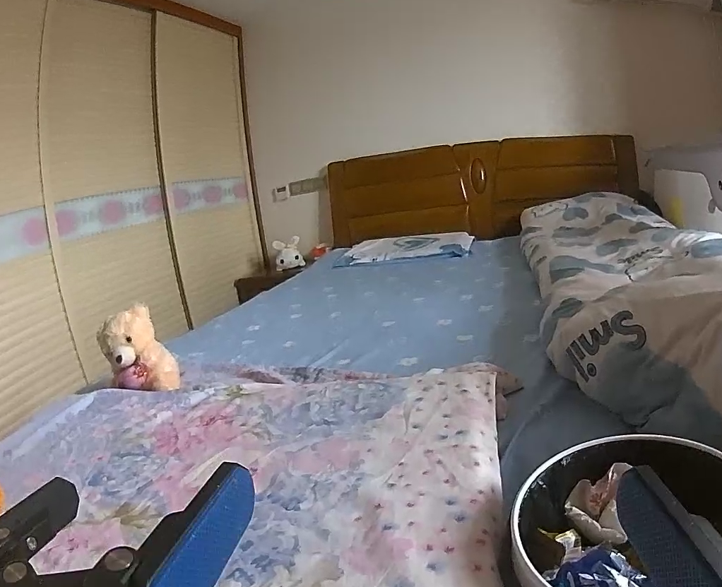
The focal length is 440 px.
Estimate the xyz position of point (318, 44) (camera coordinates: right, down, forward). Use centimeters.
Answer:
(-33.7, -162.3, 251.5)

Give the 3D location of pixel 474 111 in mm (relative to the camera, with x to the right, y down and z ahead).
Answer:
(603, -1046, 2268)

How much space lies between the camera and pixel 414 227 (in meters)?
2.464

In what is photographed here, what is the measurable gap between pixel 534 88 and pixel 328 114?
49.07 inches

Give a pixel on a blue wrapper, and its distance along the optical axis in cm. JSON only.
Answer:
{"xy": [607, 577], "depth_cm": 18.6}

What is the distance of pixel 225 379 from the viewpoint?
88.2 cm

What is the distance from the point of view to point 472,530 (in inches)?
11.08

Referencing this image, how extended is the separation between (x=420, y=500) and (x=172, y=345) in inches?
43.61

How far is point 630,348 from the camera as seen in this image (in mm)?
448

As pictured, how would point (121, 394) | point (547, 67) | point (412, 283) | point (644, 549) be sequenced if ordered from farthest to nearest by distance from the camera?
1. point (547, 67)
2. point (412, 283)
3. point (121, 394)
4. point (644, 549)

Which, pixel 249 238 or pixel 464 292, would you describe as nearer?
pixel 464 292

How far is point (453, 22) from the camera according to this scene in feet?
7.179

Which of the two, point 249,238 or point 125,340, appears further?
point 249,238

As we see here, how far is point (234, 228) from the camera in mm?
2696

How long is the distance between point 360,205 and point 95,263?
4.978ft

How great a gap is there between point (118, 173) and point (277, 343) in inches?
55.48

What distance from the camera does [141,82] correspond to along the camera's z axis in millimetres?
1924

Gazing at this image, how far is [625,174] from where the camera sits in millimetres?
1978
